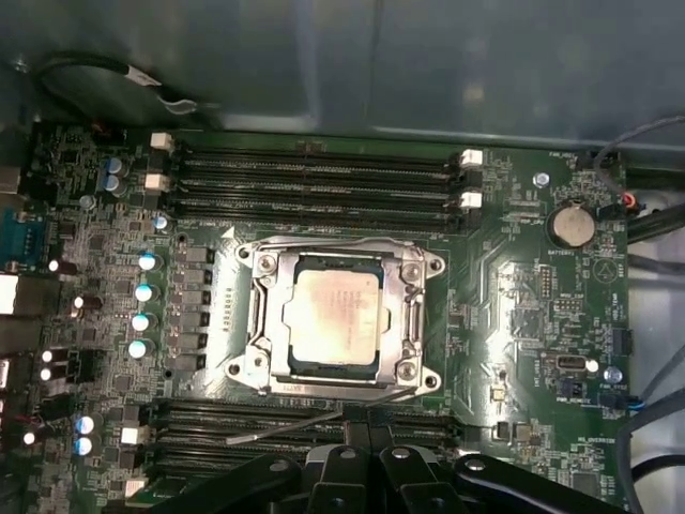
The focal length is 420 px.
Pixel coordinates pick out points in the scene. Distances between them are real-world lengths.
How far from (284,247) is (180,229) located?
0.054m

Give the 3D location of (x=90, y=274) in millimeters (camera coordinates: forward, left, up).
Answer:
(211, 127, -6)

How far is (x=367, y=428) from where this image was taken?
0.142 metres

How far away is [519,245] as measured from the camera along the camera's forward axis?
21.2cm

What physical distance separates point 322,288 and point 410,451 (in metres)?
0.099

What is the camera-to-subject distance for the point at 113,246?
0.213m

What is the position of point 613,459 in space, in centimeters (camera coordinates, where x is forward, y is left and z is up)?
(20.0, -13.0, -9.5)

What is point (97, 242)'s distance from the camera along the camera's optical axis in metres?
0.213

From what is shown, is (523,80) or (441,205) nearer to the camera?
(523,80)

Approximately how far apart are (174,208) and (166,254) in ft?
0.078

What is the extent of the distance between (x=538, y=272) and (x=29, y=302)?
0.242 m

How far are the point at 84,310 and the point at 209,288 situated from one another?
6.3 cm

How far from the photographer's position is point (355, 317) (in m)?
0.200

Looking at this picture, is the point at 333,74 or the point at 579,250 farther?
the point at 579,250

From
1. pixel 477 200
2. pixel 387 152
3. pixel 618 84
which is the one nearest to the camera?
pixel 618 84

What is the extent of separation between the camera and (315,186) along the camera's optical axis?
0.215 m

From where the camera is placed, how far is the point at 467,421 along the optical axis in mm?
203

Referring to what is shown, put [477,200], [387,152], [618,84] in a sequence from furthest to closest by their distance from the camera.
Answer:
[387,152] > [477,200] > [618,84]

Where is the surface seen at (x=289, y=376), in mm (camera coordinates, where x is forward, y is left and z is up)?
(202, 25, -54)

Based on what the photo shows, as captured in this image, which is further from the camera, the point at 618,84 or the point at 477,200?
the point at 477,200

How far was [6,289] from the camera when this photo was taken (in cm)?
18.1

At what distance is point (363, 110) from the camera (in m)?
0.194

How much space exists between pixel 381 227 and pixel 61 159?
170 mm
